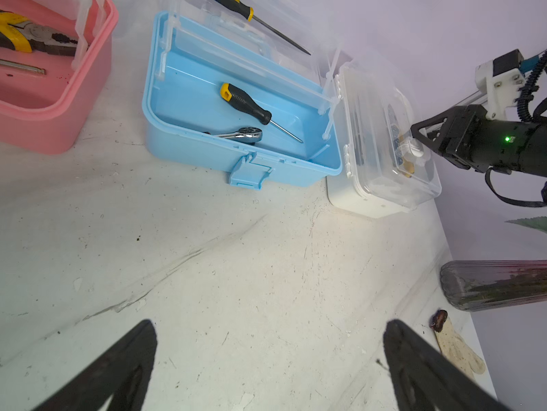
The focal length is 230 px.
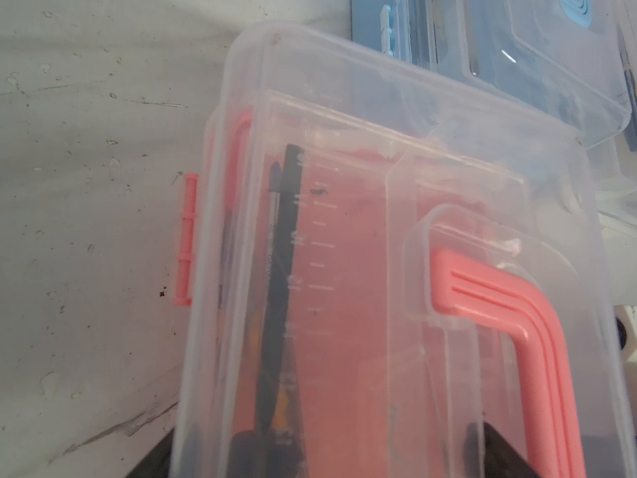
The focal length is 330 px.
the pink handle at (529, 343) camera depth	9.2 cm.
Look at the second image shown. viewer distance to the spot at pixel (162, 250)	18.6 cm.
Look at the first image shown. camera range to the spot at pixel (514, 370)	52.0 cm.
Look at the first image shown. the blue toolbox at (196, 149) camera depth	25.3 cm.
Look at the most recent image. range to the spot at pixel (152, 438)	16.3 cm.
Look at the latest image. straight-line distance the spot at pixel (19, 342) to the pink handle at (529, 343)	20.4 cm.
